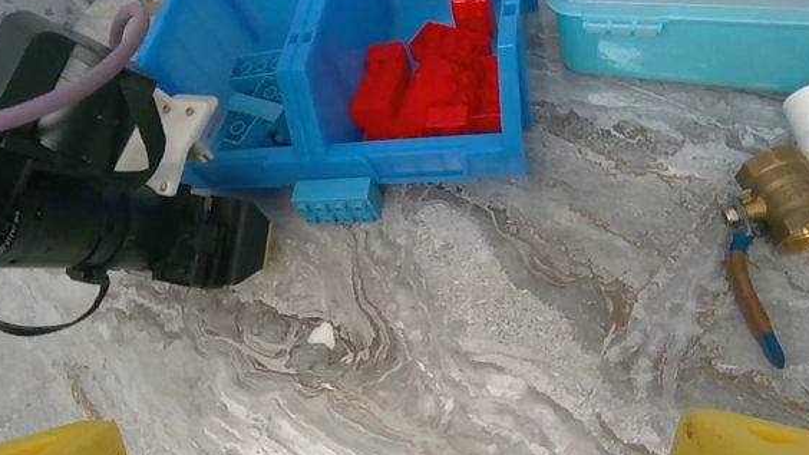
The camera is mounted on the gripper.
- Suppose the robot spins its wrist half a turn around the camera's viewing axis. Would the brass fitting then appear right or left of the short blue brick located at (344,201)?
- Left.
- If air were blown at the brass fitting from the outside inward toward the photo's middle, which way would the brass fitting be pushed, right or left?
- Left.
